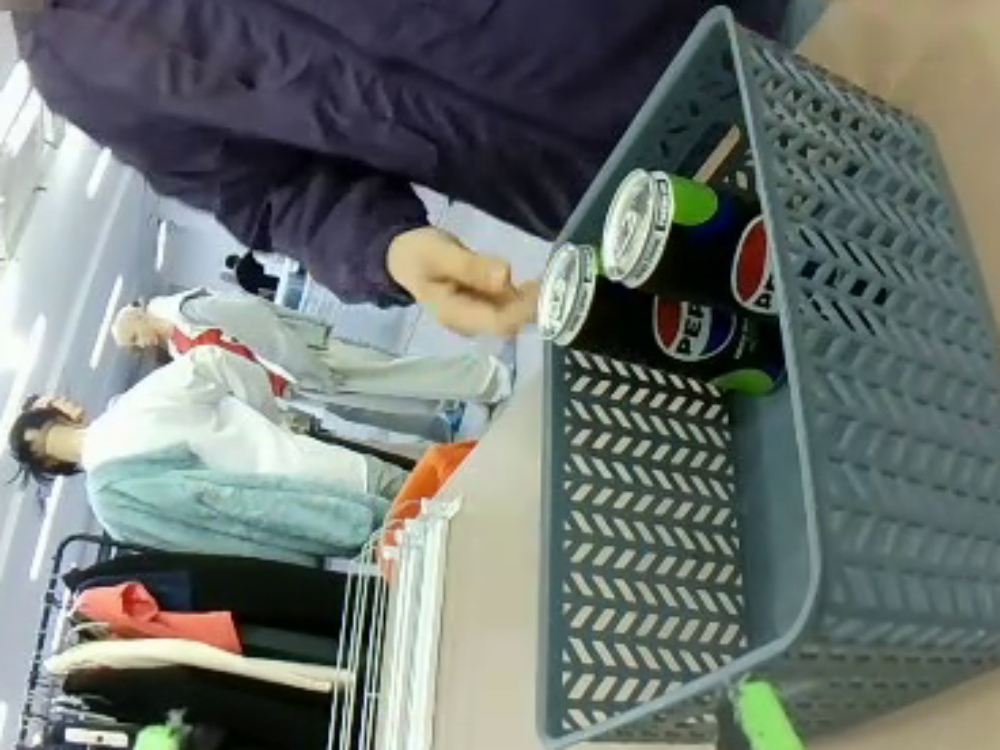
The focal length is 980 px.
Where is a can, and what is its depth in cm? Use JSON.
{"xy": [683, 237], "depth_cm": 51.9}
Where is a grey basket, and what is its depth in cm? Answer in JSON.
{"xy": [827, 536], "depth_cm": 29.9}
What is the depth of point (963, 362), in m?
0.365
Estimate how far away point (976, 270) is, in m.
0.404
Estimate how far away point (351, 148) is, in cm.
75.0
